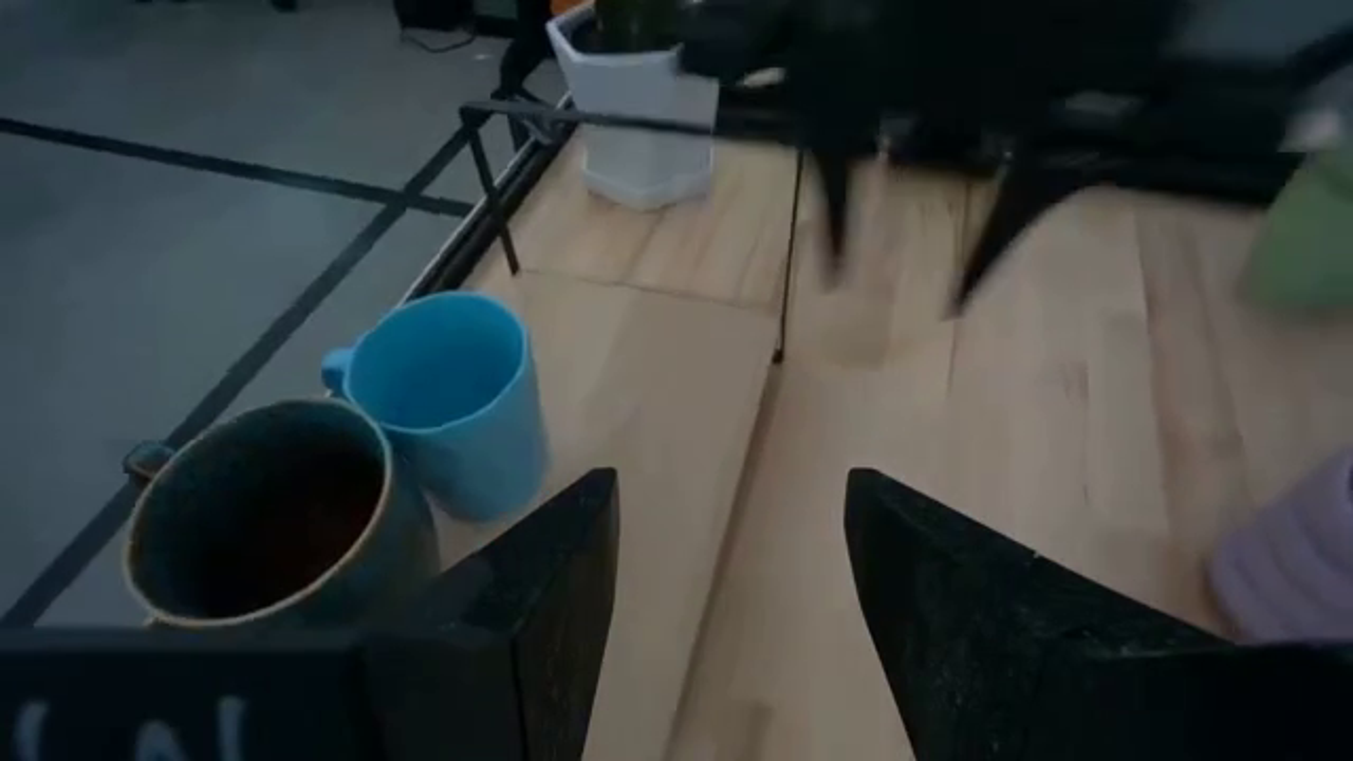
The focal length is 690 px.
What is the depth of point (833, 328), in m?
0.522
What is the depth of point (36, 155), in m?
2.396
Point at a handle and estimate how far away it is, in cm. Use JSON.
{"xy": [335, 362], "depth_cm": 33.8}
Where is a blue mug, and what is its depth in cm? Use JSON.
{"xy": [434, 373], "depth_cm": 36.4}
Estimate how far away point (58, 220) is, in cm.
215.0
